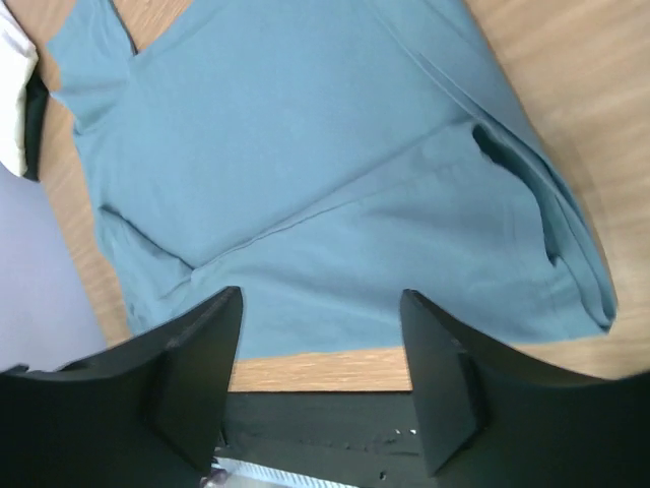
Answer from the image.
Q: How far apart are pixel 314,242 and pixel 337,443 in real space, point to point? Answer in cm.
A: About 22.3 centimetres
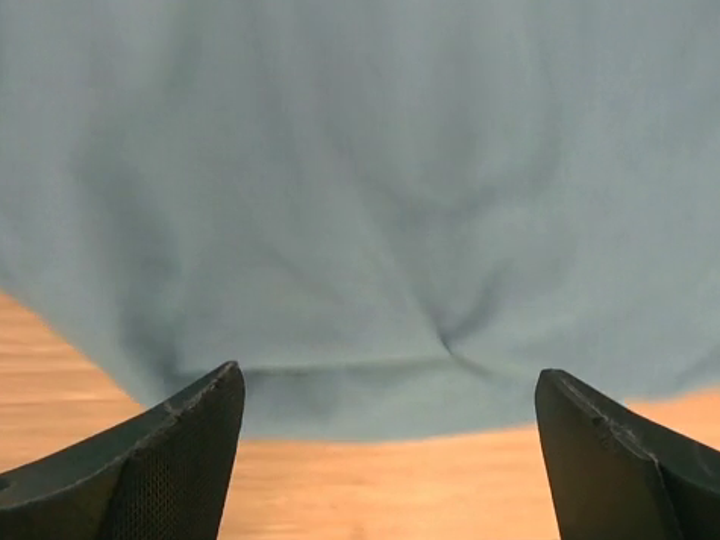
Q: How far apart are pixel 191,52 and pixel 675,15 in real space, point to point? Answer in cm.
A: About 21.8 centimetres
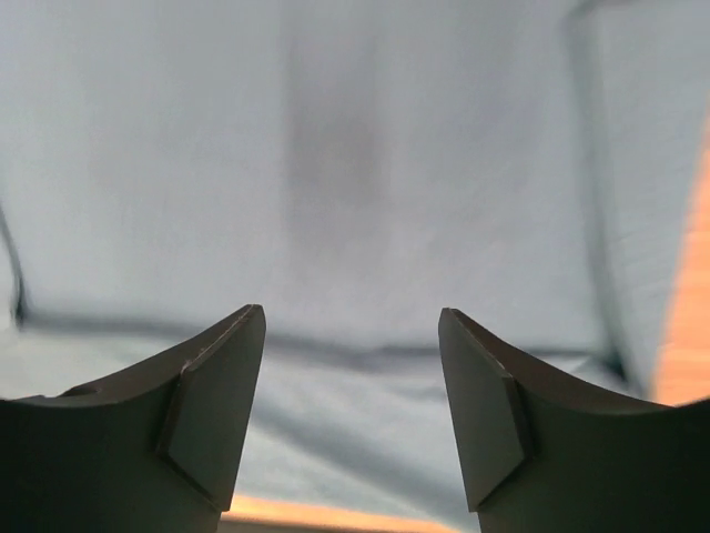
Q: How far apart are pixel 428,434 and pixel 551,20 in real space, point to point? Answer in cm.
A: About 24.6 centimetres
